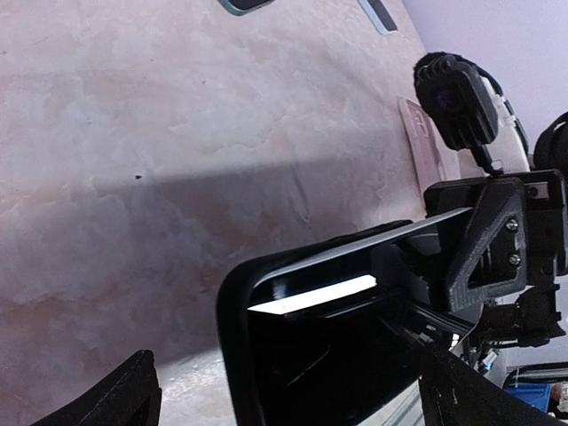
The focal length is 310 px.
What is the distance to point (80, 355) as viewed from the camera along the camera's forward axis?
4.30 inches

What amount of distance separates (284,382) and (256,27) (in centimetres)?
24.9

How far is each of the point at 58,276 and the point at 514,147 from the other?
256 millimetres

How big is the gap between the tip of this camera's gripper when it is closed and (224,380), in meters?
0.078

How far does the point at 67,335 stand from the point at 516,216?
22.9 centimetres

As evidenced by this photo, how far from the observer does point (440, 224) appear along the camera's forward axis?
129mm

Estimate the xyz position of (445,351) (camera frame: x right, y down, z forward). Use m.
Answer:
(0.050, 0.043, 0.083)

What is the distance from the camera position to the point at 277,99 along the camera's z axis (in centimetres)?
22.4

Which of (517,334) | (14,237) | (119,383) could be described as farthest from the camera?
(517,334)

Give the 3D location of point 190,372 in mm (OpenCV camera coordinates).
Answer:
(-48, 81, 141)

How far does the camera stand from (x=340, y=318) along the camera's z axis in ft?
0.307

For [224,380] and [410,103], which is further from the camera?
[410,103]

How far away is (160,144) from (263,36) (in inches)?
5.45

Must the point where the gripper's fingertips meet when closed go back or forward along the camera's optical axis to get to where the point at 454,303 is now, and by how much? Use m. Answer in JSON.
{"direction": "forward", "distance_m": 0.028}

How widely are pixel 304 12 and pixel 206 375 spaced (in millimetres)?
329

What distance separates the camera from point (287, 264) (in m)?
0.086

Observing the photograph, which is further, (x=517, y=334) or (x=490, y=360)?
(x=490, y=360)

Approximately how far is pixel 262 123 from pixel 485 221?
152 millimetres

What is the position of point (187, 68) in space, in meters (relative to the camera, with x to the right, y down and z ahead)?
(-0.061, -0.091, 0.177)

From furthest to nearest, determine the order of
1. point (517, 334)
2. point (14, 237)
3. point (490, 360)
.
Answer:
point (490, 360)
point (517, 334)
point (14, 237)

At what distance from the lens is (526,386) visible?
0.506 meters

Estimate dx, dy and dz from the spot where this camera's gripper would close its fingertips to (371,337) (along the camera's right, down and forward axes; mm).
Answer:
(29, -7, 7)

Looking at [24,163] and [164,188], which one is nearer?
[24,163]

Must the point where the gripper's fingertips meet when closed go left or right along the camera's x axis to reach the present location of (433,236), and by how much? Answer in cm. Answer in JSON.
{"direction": "right", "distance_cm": 6.3}

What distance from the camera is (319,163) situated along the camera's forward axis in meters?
0.238

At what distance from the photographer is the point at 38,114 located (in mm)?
114

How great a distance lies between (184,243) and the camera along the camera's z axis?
0.156 m
